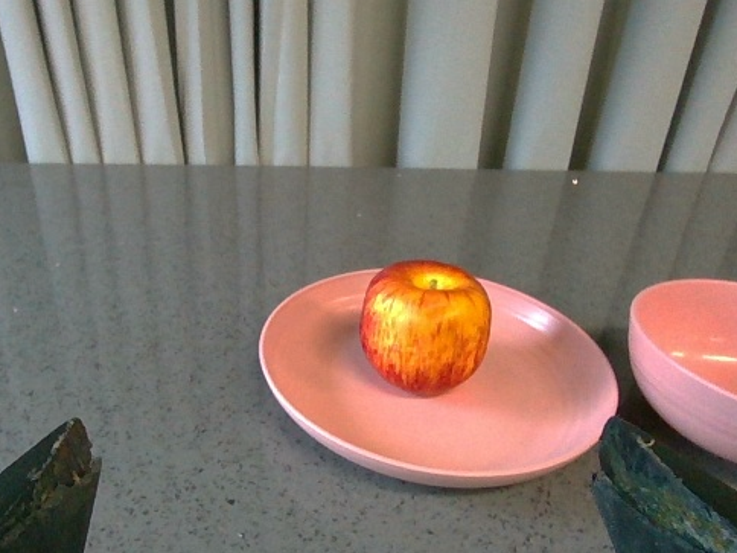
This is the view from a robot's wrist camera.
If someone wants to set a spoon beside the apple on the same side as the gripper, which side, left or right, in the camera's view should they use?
Left.
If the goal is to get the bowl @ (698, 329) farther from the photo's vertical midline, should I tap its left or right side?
Left.
